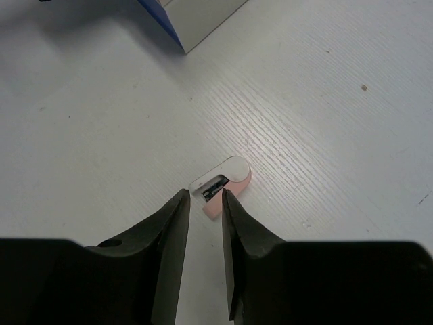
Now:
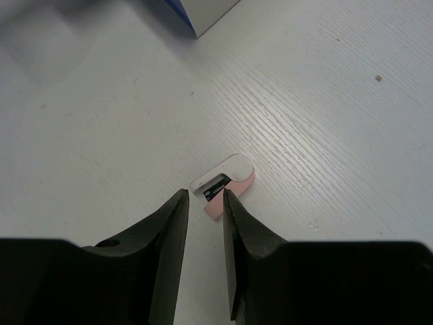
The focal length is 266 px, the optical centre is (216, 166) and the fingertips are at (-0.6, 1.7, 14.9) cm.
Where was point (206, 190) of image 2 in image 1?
[205, 191]
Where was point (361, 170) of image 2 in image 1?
[349, 172]
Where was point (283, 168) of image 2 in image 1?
[277, 170]
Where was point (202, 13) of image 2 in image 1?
[191, 30]
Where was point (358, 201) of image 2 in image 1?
[347, 201]
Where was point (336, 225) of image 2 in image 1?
[327, 223]
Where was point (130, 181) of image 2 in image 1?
[129, 182]
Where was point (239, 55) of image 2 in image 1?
[235, 63]
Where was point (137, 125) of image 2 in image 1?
[137, 128]
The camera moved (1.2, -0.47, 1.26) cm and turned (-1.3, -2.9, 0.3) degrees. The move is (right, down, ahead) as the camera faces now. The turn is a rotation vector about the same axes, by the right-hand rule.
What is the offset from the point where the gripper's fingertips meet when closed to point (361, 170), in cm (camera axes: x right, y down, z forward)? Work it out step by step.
Match in image 1: (349, 172)
Lens distortion: small
With the camera's turn undone = (349, 172) rotated by (1.3, 2.9, -0.3) degrees = (366, 165)
Disparity in x = 366 - 361 = 5 px, too small to triangulate
Depth by eye ~ 25.3 cm
Right of the camera = (x - centre x) * depth / focal length = (361 - 216) * 25.3 / 266 = 13.8 cm
Down from the camera = (y - centre y) * depth / focal length = (170 - 166) * 25.3 / 266 = 0.4 cm
Offset = (right, down, depth) - fingertips = (13.8, 0.4, 25.3) - (-0.6, 1.7, 14.9) = (14.4, -1.3, 10.4) cm
Would the fingertips close on that exact spot? no
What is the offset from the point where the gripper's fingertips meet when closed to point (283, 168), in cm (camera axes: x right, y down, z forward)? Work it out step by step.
Match in image 1: (277, 170)
Lens distortion: small
With the camera's turn undone = (277, 170) rotated by (1.3, 2.9, -0.3) degrees = (291, 164)
Disparity in x = 291 - 283 = 8 px, too small to triangulate
Depth by eye ~ 26.6 cm
Right of the camera = (x - centre x) * depth / focal length = (283 - 216) * 26.6 / 266 = 6.7 cm
Down from the camera = (y - centre y) * depth / focal length = (168 - 166) * 26.6 / 266 = 0.2 cm
Offset = (right, down, depth) - fingertips = (6.7, 0.2, 26.6) - (-0.6, 1.7, 14.9) = (7.3, -1.5, 11.7) cm
Would the fingertips close on that exact spot? no
